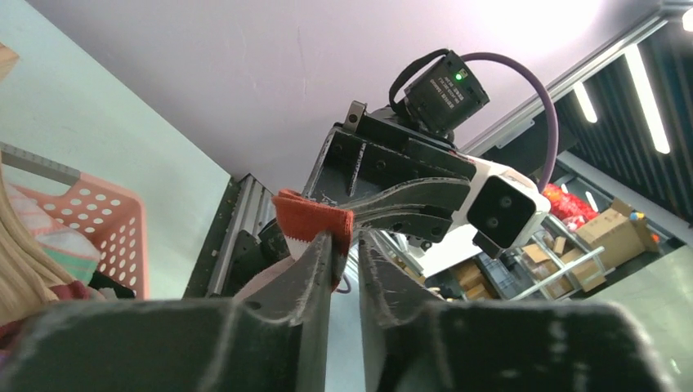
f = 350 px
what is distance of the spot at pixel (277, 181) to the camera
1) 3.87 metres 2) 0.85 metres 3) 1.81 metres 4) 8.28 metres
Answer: 2)
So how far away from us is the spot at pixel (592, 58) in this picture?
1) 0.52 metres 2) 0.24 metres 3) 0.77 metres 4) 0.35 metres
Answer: 3)
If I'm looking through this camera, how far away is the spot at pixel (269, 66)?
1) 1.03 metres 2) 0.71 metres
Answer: 2)
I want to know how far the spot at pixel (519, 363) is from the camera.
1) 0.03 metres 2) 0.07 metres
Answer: 1)
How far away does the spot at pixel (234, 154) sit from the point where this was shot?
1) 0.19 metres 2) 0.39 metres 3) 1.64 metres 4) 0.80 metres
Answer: 4)
